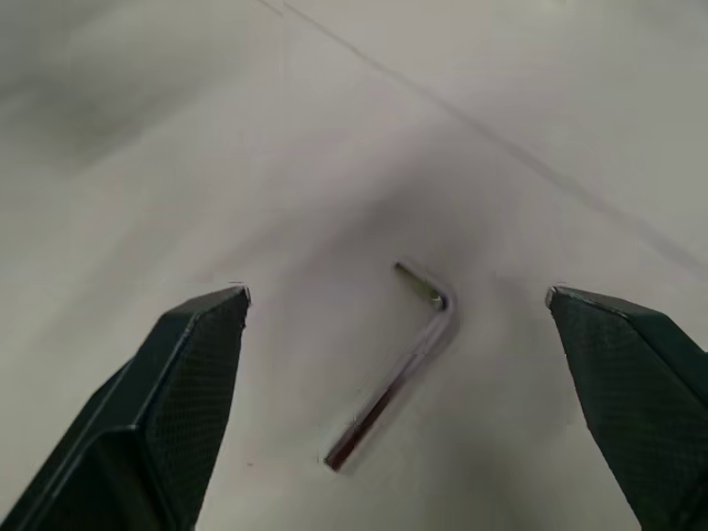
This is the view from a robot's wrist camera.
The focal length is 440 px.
(1) I'd like to know the distance between pixel <163, 137> and pixel <477, 375>. Answer in centimetres.
Solution: 15.8 cm
(2) Could you check which is nearer to the camera, pixel <163, 137> or pixel <360, 325>?
Solution: Pixel <360, 325>
(3) distance camera pixel <274, 184>
Answer in centimetres.
Solution: 17.1 cm
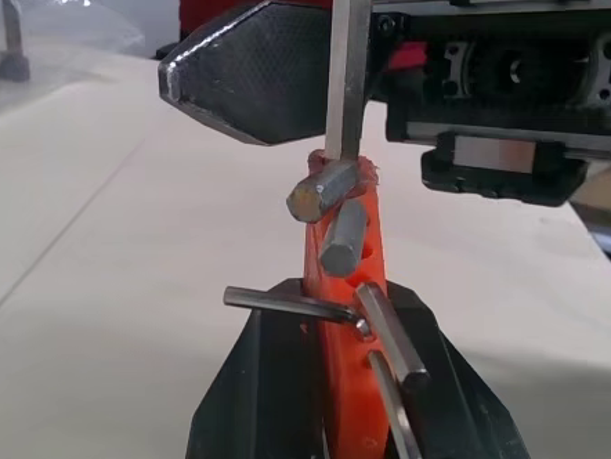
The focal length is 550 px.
(4) I'd like to know the distance between pixel <449, 11> and pixel <324, 317>. Answer in centimetres.
Solution: 8.3 cm
(5) Could you check which is nearer to the camera, pixel <332, 173> or pixel <449, 11>?
Solution: Pixel <332, 173>
(6) distance camera pixel <324, 317>
Answer in centimetres.
Solution: 7.1 cm
